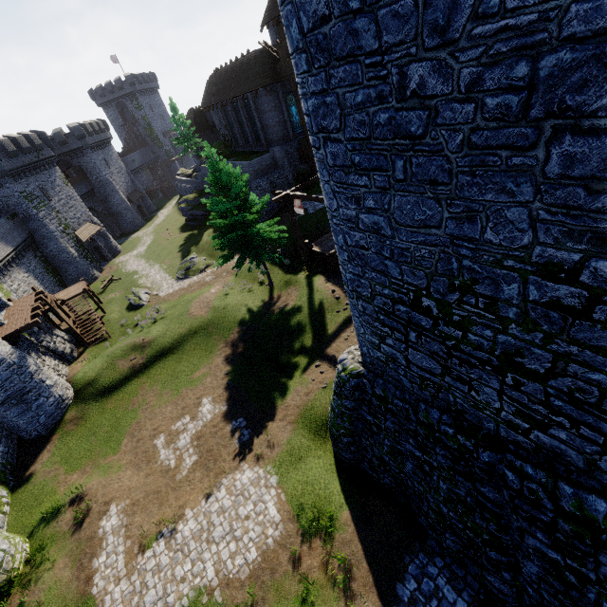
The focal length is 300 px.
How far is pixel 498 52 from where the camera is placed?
9.85 feet

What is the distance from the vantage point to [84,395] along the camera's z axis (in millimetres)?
20578

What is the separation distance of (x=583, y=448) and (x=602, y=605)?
10.4ft

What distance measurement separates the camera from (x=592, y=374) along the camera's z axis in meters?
4.05

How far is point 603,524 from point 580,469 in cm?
78

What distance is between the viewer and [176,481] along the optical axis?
14383 mm

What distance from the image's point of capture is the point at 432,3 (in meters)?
3.19

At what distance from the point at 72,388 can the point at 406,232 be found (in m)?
24.8

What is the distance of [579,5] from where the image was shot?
2.46 m

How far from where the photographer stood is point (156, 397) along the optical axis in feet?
64.8

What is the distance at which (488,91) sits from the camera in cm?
323

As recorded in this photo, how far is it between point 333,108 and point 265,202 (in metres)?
17.0

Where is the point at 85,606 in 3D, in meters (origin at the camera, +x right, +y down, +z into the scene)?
(-7.87, 10.96, 10.98)

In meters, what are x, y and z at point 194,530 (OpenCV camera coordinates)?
(-4.31, 9.02, 12.05)

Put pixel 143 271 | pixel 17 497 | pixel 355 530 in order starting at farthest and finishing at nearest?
1. pixel 143 271
2. pixel 17 497
3. pixel 355 530

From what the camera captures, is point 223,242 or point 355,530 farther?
point 223,242

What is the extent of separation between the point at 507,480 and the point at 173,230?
51.8 metres

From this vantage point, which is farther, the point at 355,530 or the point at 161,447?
the point at 161,447

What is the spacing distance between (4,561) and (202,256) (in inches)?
1149

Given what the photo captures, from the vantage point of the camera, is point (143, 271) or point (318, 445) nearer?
point (318, 445)

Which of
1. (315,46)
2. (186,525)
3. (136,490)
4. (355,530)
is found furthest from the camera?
(136,490)

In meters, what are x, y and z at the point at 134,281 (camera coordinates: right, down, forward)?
(-20.38, -2.68, 36.53)

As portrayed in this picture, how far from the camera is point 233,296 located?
84.3 feet
